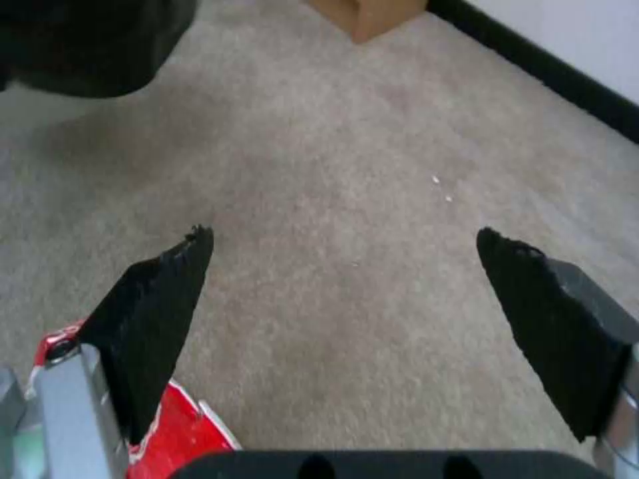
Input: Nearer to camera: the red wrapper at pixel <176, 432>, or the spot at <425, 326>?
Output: The nearer to the camera, of the red wrapper at pixel <176, 432> and the spot at <425, 326>, is the red wrapper at pixel <176, 432>.
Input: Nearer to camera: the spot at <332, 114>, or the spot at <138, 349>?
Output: The nearer to the camera, of the spot at <332, 114> and the spot at <138, 349>, is the spot at <138, 349>.
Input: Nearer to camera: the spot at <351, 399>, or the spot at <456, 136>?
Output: The nearer to the camera, of the spot at <351, 399> and the spot at <456, 136>, is the spot at <351, 399>.
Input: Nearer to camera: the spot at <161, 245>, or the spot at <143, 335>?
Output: The nearer to the camera, of the spot at <161, 245> and the spot at <143, 335>, is the spot at <143, 335>.
